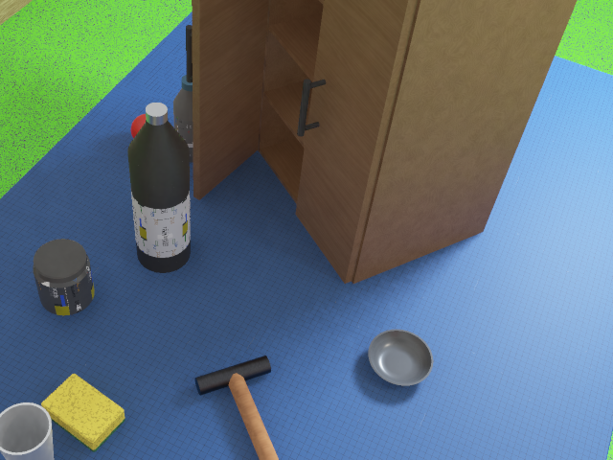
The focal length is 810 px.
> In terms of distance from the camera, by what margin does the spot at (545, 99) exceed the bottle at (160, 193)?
Measured from the camera, the spot at (545, 99) sits behind the bottle at (160, 193) by 54 centimeters.
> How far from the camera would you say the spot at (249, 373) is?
The range from the camera to the spot at (249, 373) is 118 centimeters.
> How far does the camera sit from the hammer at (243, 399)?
Relative to the camera, the hammer at (243, 399) sits at a depth of 115 centimeters.
